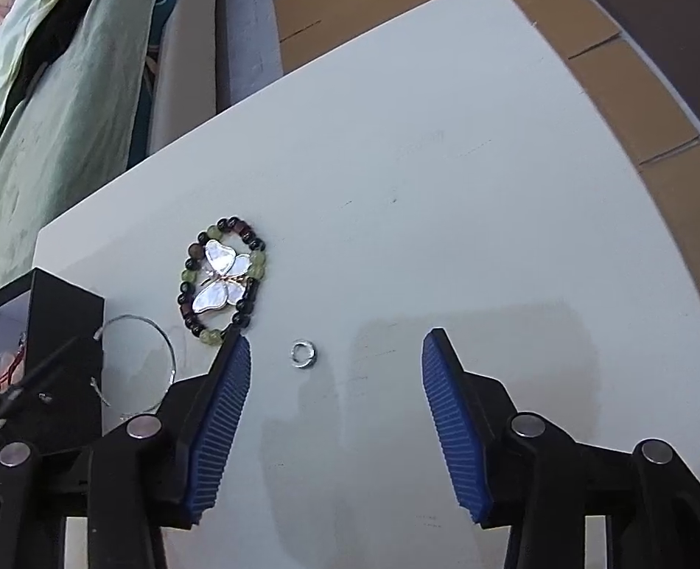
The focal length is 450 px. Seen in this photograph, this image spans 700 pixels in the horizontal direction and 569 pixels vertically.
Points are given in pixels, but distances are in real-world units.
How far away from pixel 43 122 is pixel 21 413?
1.767 feet

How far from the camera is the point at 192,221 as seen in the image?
27.1cm

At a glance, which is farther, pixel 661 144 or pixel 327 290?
pixel 661 144

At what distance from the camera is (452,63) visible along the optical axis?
220 millimetres

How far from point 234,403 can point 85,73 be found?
25.04 inches

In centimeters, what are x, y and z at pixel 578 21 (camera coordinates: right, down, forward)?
(45.2, -49.0, 68.6)

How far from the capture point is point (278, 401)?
0.21 m

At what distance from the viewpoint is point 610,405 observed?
0.469 ft

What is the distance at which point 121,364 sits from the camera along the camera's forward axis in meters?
0.26

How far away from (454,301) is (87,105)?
1.839 ft

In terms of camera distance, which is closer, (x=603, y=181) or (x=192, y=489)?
(x=192, y=489)

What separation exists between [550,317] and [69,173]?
20.10 inches

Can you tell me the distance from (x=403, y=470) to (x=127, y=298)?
208 millimetres

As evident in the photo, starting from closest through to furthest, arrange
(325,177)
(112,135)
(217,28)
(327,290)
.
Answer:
(327,290)
(325,177)
(112,135)
(217,28)

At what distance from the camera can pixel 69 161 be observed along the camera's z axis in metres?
0.45

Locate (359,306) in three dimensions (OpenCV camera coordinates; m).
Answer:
(0.004, 0.010, 0.204)

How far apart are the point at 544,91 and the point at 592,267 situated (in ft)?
0.30

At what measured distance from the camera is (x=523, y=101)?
7.65 inches

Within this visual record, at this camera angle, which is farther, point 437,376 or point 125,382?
point 125,382

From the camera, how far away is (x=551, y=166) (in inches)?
7.07

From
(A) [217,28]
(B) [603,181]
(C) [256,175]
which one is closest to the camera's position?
(B) [603,181]

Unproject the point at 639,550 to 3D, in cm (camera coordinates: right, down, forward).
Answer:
(4.6, 4.5, 5.3)

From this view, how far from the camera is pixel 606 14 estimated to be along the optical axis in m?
0.66
